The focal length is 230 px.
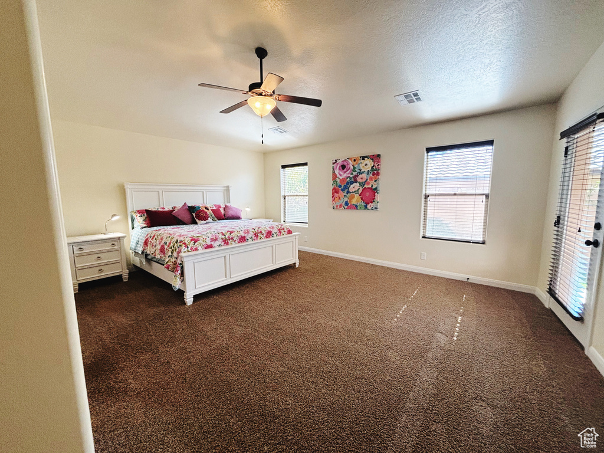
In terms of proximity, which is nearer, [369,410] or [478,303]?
[369,410]

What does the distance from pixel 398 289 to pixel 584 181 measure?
2.10m

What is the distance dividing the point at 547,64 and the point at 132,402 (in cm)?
415

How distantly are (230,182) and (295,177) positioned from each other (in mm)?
1498

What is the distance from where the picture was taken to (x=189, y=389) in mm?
1586

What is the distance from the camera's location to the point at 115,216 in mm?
3521

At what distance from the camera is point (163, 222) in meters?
3.86

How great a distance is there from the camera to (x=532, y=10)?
150 cm

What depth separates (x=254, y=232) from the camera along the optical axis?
3492mm

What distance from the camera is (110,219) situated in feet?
12.2

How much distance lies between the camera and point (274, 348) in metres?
2.01

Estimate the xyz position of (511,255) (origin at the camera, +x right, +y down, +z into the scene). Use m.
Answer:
(2.85, 0.39, 3.18)

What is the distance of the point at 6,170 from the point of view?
0.50m

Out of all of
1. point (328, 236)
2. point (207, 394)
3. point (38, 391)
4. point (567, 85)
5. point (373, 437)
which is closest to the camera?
point (38, 391)

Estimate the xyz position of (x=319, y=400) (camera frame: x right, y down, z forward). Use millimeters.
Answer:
(111, 1115, 1500)

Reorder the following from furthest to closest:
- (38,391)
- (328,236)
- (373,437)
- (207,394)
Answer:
(328,236) → (207,394) → (373,437) → (38,391)

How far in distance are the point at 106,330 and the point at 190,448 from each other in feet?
5.62

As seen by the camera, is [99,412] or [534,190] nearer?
[99,412]

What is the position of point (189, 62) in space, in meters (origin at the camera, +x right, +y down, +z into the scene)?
(-1.00, -1.45, 2.07)

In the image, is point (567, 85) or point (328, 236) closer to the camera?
point (567, 85)

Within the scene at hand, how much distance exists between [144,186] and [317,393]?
424 cm

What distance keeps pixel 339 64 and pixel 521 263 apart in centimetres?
340

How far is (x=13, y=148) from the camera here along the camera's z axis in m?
0.50
